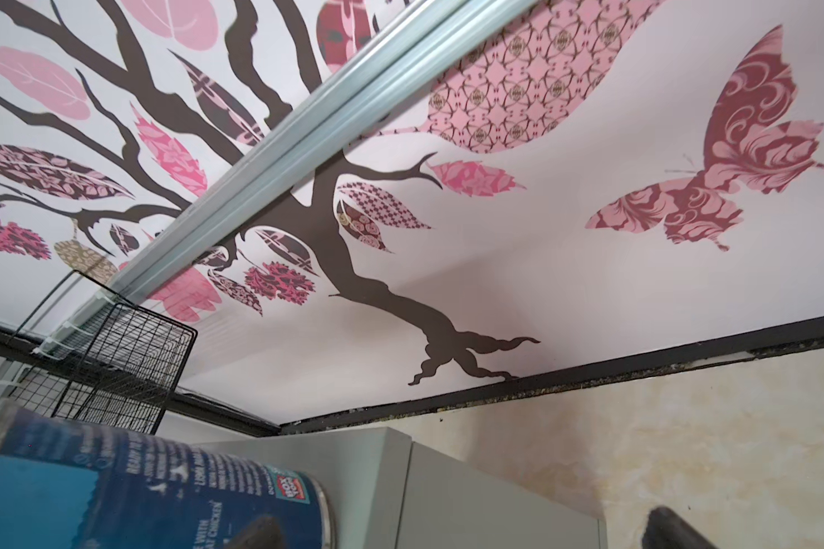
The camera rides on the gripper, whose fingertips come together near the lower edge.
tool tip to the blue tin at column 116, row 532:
3.8 in
